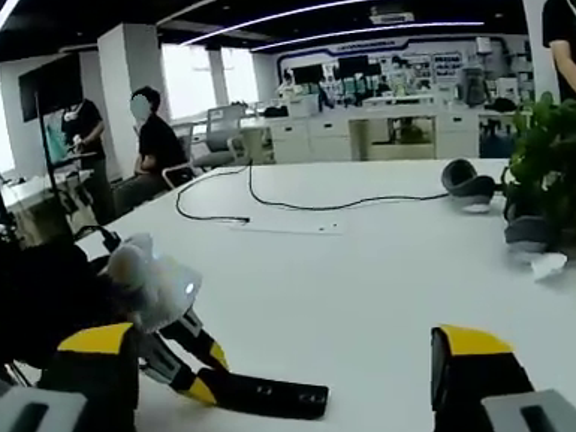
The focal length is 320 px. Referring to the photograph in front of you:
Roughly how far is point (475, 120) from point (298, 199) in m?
2.120

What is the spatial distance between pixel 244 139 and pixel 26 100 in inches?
90.75

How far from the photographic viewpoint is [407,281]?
46.4cm

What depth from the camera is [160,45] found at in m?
4.788

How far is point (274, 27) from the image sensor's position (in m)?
5.311

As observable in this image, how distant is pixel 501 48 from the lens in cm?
478.0

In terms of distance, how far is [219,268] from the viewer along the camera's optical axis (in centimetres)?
59.0

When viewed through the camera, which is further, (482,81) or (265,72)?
(265,72)

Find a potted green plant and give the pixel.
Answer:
[573, 153]

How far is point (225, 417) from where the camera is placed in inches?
11.19

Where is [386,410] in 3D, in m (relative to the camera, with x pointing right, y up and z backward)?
(0.099, -0.200, -0.266)

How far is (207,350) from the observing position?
1.036 ft

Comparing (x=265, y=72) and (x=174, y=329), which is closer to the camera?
(x=174, y=329)

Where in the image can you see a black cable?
[261,201]

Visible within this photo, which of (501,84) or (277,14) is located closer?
(501,84)

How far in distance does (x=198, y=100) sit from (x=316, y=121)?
3644 millimetres

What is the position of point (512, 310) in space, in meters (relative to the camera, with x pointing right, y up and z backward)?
(0.307, -0.137, -0.341)

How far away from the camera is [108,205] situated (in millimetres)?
2404

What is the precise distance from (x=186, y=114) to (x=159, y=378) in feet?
19.169
